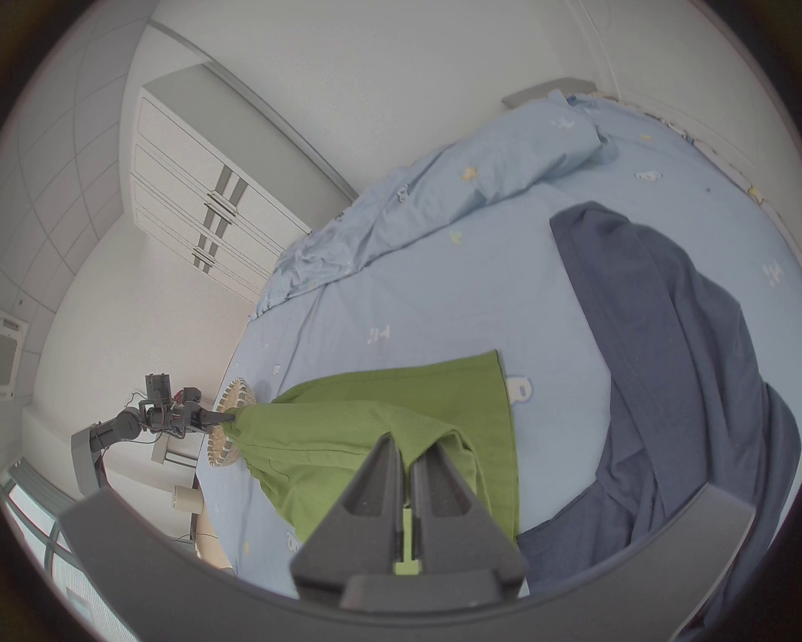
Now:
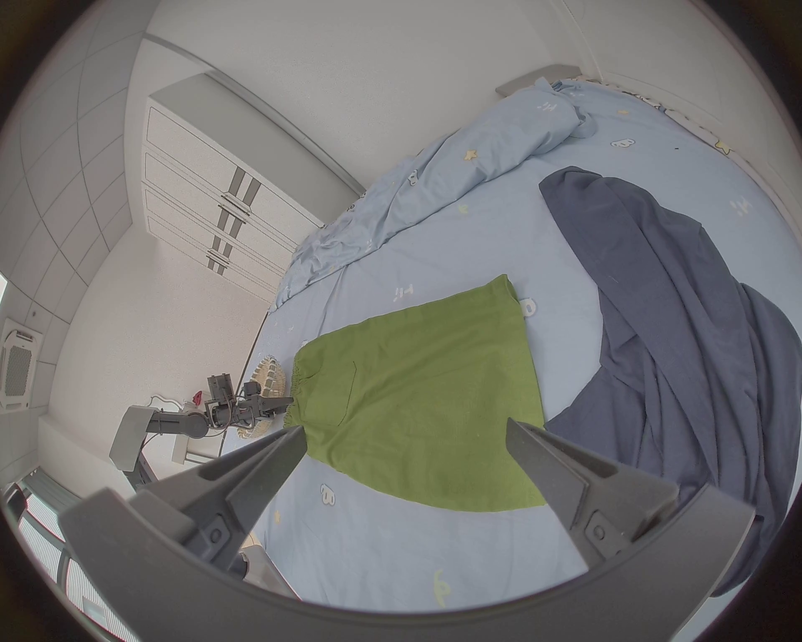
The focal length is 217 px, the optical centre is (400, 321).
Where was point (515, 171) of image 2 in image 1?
[520, 197]
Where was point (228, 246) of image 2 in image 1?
[214, 245]
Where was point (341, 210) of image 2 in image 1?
[329, 216]
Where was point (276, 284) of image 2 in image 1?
[261, 286]
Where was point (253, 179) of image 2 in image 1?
[240, 179]
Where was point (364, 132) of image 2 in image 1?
[361, 135]
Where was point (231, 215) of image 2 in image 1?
[217, 214]
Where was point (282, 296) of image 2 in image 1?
[262, 306]
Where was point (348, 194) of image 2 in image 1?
[340, 198]
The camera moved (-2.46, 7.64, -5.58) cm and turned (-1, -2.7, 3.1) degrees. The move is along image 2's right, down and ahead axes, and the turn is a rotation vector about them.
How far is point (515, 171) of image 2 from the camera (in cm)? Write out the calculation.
In image 1: (520, 197)
Lens distortion: too large to triangulate
Depth ≈ 37.4 cm
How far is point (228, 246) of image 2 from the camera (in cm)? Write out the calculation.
In image 1: (214, 245)
Lens distortion: too large to triangulate
Depth ≈ 150.5 cm
